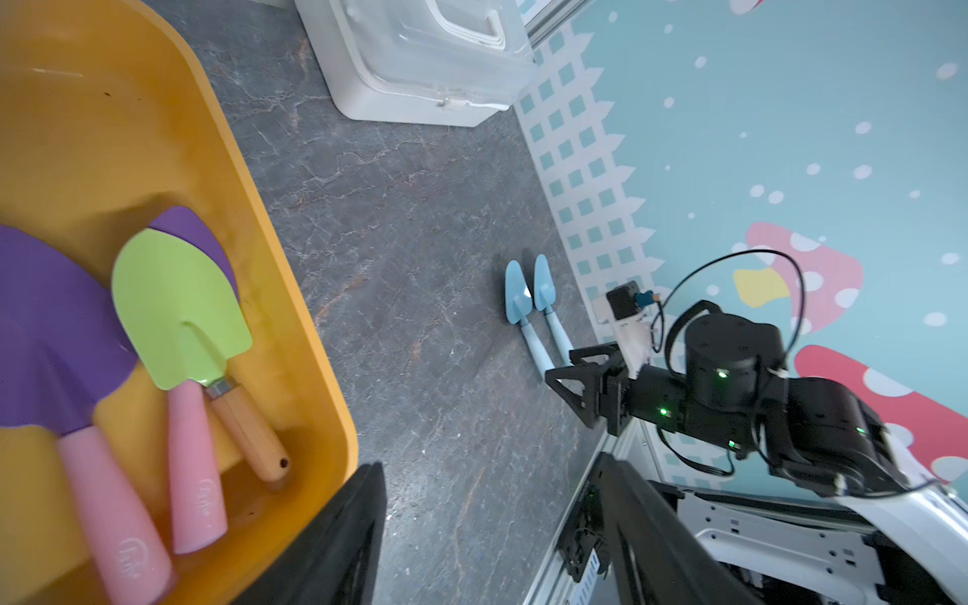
- how long the wooden handle at [246, 425] in real life
- 7.1 centimetres
- What is the distance between the camera and the wooden handle at [246, 425]?
- 24.5 centimetres
